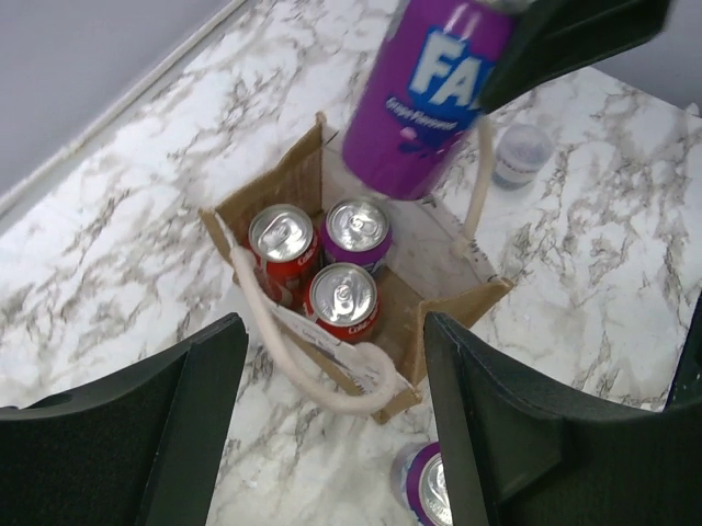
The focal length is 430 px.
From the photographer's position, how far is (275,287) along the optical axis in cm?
38.7

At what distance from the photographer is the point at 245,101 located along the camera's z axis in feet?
1.849

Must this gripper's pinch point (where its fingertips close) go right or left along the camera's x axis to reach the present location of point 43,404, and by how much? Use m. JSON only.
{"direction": "left", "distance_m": 0.046}

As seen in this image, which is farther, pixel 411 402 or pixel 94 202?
pixel 94 202

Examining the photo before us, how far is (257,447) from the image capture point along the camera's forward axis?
406 millimetres

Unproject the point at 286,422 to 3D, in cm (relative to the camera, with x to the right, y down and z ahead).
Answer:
(-6.6, 14.9, 41.6)

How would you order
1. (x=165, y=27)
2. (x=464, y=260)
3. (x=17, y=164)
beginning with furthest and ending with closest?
(x=165, y=27), (x=17, y=164), (x=464, y=260)

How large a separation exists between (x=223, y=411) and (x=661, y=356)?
506 mm

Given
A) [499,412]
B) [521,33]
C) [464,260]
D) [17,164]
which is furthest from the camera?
[17,164]

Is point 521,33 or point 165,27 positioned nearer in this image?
point 521,33

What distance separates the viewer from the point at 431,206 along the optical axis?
1.160 ft

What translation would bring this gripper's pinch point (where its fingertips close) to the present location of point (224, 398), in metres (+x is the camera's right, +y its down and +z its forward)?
(-0.031, 0.019, -0.025)

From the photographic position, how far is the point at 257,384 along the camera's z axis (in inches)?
16.87

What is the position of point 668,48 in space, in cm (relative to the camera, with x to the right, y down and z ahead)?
(42.9, -30.1, 58.3)

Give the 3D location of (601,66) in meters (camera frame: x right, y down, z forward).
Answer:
(0.365, -0.300, 0.630)

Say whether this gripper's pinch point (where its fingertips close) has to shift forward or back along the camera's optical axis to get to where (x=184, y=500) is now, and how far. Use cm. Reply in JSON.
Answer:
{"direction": "back", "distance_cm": 5.3}

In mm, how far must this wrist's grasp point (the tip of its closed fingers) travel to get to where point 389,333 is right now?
312

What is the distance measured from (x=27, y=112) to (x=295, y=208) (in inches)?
13.67

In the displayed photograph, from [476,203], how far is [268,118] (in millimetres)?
351

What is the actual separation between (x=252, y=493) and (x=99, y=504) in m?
0.369

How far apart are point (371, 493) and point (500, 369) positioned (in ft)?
1.176

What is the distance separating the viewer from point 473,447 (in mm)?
91

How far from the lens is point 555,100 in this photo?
0.594 metres

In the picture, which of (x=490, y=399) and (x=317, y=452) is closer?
(x=490, y=399)

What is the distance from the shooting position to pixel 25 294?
0.450 m

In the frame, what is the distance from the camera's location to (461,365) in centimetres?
9.9

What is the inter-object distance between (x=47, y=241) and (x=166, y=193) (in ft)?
0.449
